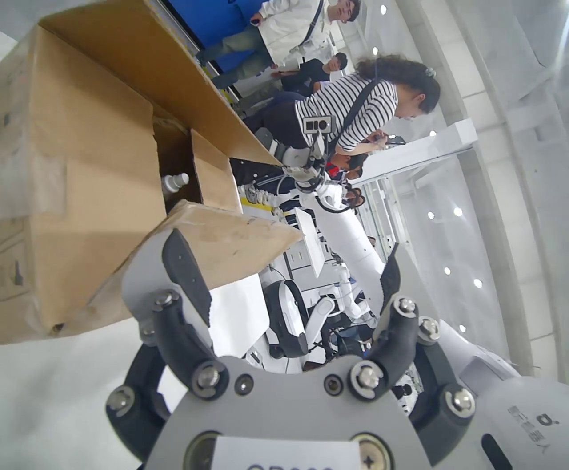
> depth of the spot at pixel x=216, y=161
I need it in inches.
~14.0 inches
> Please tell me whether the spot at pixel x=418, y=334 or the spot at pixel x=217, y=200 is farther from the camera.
The spot at pixel x=217, y=200
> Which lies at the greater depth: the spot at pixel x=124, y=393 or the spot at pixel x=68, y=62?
The spot at pixel x=68, y=62
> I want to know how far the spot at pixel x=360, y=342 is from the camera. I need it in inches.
~110.1 inches
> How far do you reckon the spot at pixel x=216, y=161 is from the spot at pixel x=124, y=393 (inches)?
~13.7 inches
